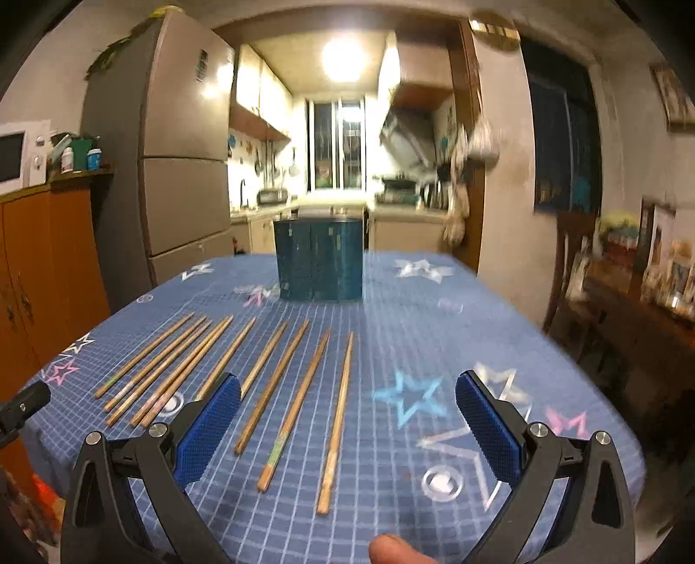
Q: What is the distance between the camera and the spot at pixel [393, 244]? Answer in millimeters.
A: approximately 1648 mm
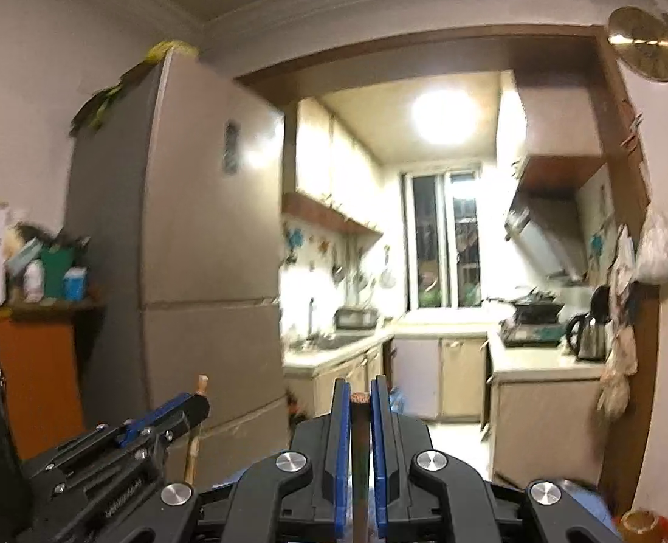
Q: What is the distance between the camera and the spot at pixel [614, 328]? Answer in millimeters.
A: approximately 1070 mm
